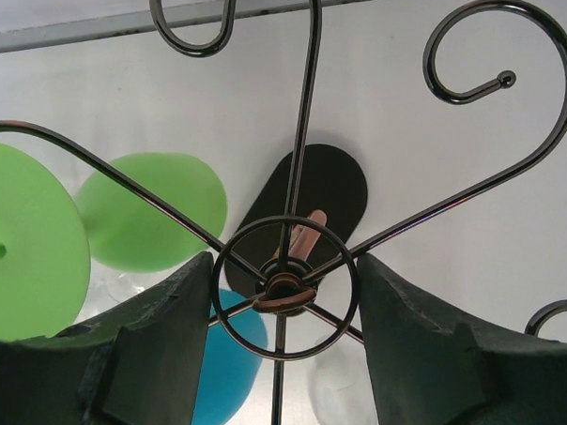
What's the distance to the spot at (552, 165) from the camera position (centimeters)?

~44.0 cm

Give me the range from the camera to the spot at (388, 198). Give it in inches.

~17.9 in

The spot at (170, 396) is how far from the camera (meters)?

~0.092 m

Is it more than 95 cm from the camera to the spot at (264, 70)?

Nope

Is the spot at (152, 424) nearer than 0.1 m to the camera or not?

Yep

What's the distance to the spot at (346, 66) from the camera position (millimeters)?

~461 mm

